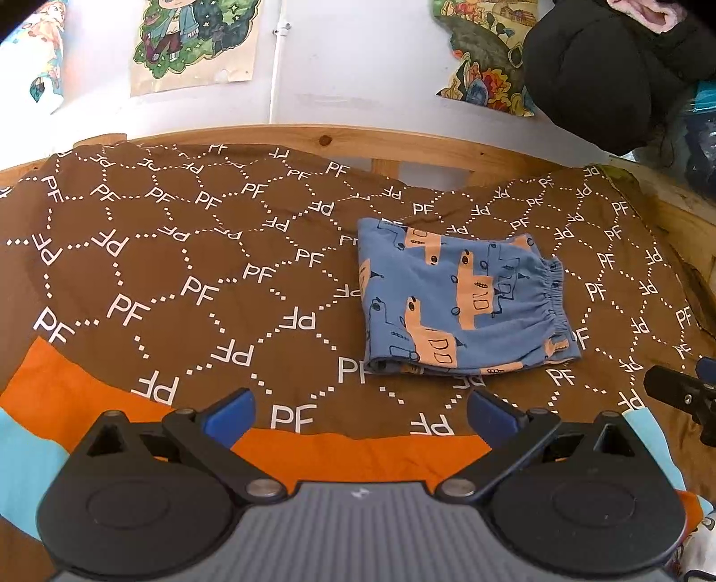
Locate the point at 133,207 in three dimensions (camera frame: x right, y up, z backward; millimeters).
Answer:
(-239, 109, -276)

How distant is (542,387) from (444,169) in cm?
43.4

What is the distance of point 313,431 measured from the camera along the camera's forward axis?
212 millimetres

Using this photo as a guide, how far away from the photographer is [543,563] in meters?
0.04

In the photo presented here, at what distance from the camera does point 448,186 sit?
0.57 metres

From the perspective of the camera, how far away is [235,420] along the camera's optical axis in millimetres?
113

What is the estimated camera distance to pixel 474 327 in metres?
0.30

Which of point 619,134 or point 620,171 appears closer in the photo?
point 619,134

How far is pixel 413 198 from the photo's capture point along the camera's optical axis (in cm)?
51.4

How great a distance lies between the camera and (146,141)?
1.392 feet

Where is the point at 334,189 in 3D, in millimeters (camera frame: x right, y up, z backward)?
(-39, 179, -469)

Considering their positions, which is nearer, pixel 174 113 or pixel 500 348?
pixel 500 348

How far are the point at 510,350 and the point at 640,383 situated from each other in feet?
0.50

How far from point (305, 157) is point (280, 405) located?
0.41 metres

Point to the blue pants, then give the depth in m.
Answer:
[466,305], 0.309 m

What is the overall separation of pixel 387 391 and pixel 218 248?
0.725ft

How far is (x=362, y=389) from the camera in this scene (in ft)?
0.81

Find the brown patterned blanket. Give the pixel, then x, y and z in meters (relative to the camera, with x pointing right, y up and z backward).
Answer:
[179, 278], at (-0.164, 0.029, -0.267)

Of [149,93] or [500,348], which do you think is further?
[149,93]
